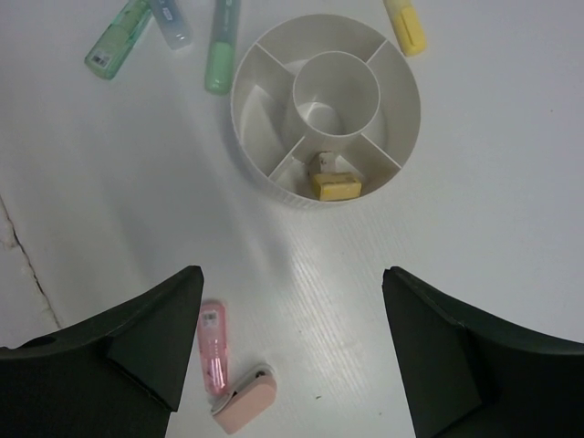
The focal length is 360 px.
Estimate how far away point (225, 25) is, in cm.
35.2
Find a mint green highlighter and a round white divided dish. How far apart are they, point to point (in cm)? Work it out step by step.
Mint green highlighter: at (224, 36), depth ≈ 35.0 cm
Round white divided dish: at (323, 84), depth ≈ 30.1 cm
Offset in the image plane ≈ 11.5 cm
Depth offset = 35.0 − 30.1 = 4.9 cm
Straight-line distance = √(offset in the image plane² + depth offset²) = √(11.5² + 4.9²) = 12.5 cm
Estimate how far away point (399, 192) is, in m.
0.370
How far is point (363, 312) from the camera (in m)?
0.358
